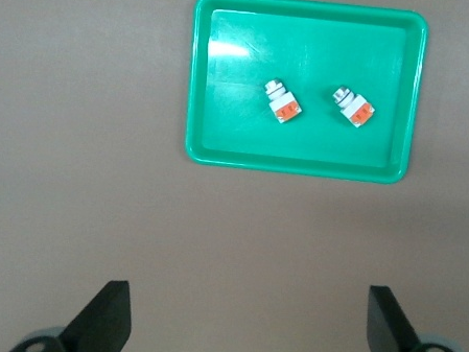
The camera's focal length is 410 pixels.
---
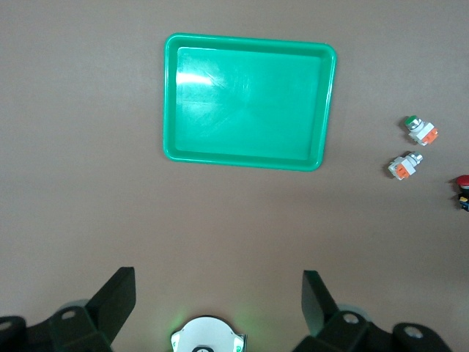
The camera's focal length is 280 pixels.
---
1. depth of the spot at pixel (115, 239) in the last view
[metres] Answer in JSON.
{"estimate_m": 0.683}
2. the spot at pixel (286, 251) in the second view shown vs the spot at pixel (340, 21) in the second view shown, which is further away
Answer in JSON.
{"estimate": "spot at pixel (286, 251) in the second view shown"}
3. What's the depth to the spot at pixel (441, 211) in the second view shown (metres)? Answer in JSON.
{"estimate_m": 0.651}
